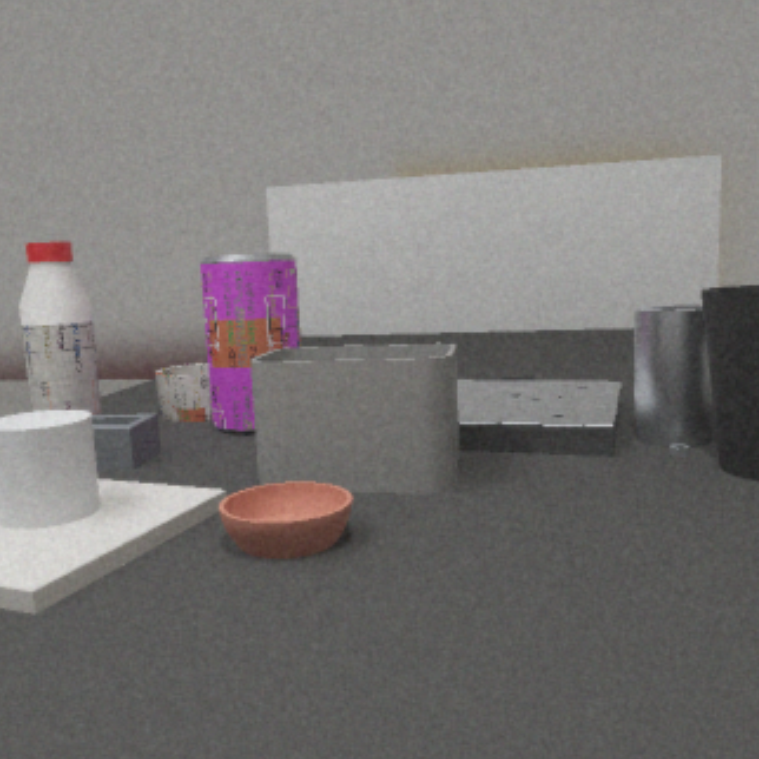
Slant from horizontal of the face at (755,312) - 83 degrees
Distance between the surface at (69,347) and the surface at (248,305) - 5 inches
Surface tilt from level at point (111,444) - 90 degrees
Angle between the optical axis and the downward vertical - 81 degrees
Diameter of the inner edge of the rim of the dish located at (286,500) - 2 inches
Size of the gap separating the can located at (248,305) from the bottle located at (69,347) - 3 inches
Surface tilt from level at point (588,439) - 90 degrees
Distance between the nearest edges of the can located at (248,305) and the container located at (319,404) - 3 inches
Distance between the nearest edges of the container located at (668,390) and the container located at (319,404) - 4 inches
